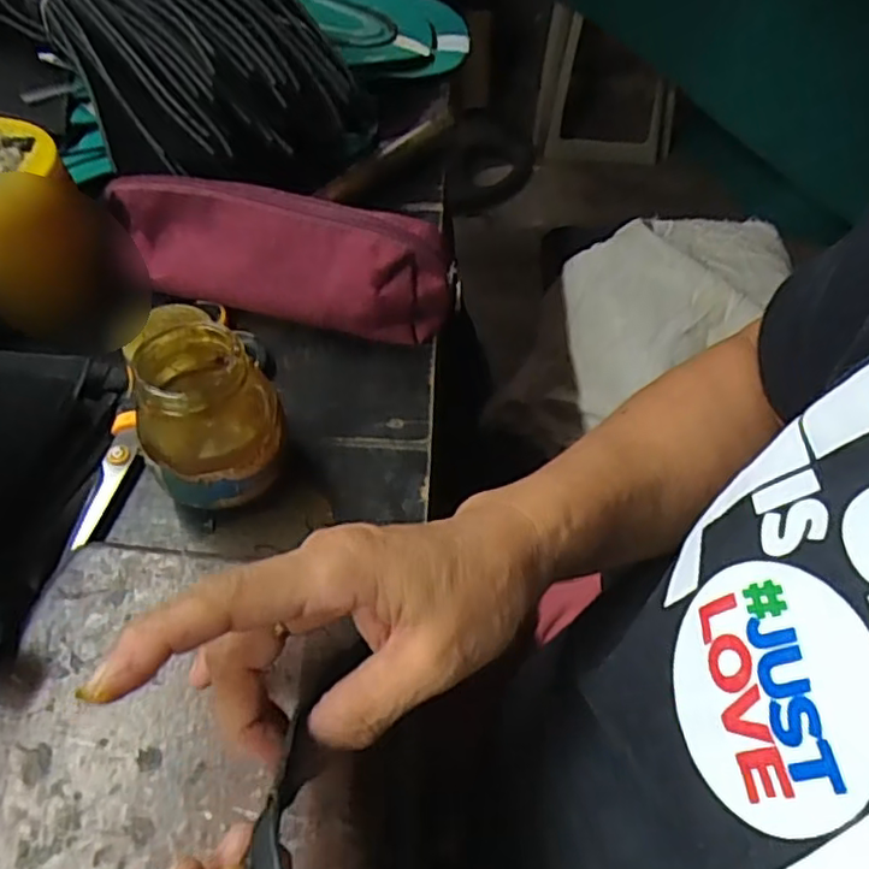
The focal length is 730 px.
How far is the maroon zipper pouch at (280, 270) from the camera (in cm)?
44.7
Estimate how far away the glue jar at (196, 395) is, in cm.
36.7
